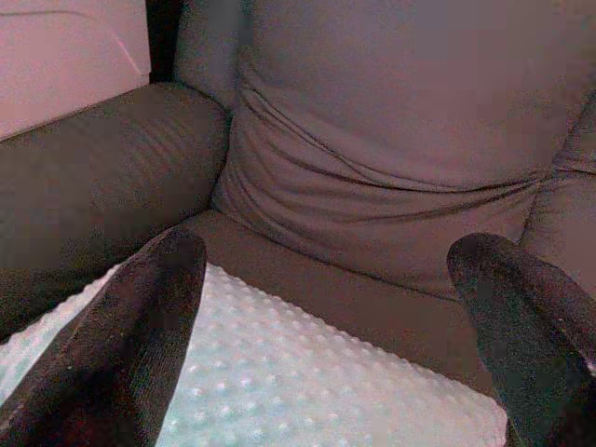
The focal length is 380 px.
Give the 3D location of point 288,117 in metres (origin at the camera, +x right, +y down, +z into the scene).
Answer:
(-0.017, -0.154, 0.571)

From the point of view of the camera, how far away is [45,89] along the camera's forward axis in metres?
0.492

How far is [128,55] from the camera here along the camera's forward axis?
24.53 inches

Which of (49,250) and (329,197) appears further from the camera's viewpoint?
(329,197)

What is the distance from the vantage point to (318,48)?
522 millimetres

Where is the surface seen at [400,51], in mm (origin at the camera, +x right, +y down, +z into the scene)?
(132, -219, 489)

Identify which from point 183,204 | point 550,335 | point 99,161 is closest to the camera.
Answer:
point 550,335

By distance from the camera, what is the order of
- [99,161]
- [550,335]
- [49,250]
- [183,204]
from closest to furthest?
[550,335] → [49,250] → [99,161] → [183,204]

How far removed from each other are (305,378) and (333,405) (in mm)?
30

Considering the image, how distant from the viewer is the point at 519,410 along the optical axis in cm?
7.4

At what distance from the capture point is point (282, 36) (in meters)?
0.543

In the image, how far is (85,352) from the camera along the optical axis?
0.056m

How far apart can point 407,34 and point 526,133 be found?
209 mm

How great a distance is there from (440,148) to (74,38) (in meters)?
0.525

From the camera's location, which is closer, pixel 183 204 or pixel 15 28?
pixel 15 28

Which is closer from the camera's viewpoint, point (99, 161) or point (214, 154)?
point (99, 161)

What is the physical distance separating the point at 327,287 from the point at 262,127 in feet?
0.879

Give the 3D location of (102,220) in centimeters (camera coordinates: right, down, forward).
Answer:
(-25.3, 0.1, 48.2)

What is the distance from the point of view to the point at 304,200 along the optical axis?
0.580 m

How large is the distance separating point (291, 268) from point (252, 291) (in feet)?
0.578

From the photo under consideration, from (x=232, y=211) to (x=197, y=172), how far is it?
8.6cm

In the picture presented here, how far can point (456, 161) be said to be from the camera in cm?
52.6

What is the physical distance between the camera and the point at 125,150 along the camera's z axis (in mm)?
531
